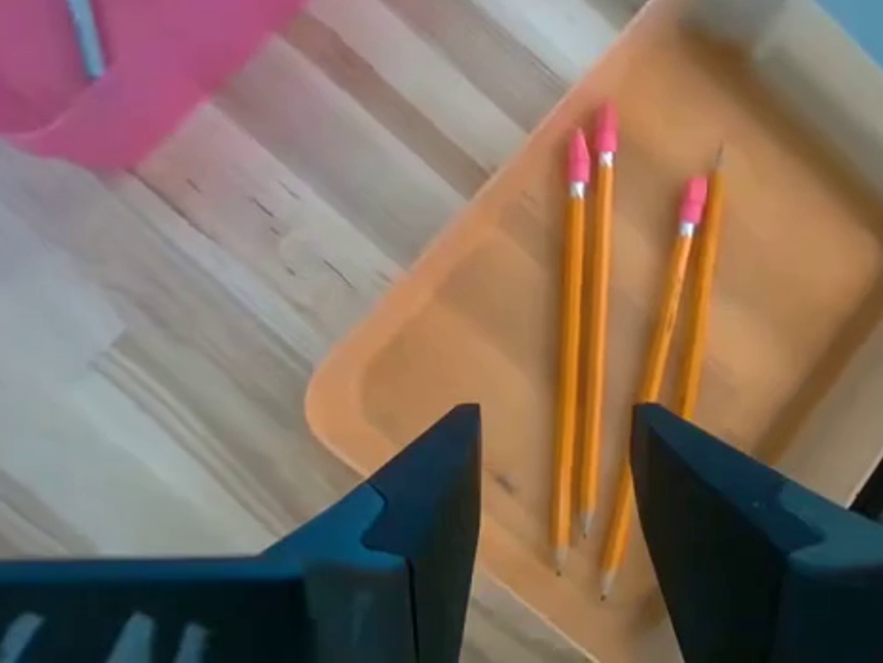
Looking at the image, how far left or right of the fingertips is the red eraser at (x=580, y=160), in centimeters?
right by 2.4 cm
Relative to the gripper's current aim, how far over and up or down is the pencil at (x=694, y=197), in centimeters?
right by 8.1 cm and up by 0.9 cm
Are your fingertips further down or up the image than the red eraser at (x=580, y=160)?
down
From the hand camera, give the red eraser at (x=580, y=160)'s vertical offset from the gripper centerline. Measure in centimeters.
up by 2.7 cm
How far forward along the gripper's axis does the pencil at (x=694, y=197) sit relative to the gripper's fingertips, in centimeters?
20.5 cm
